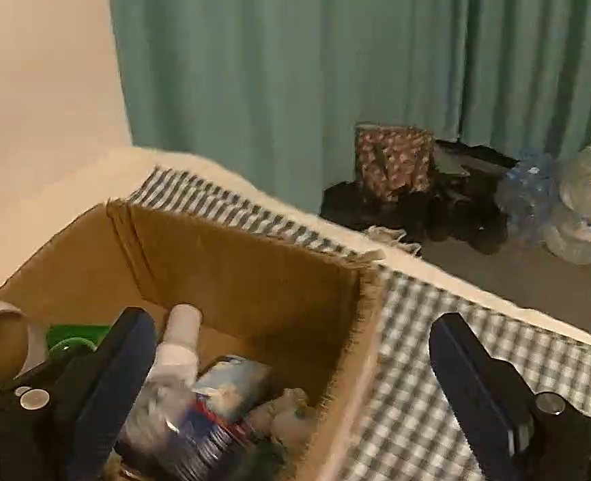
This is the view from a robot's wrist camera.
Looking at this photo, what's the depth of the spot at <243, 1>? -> 81.9 cm
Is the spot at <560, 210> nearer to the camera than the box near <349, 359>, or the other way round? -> The box near <349, 359>
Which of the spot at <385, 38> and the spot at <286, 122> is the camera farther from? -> The spot at <385, 38>
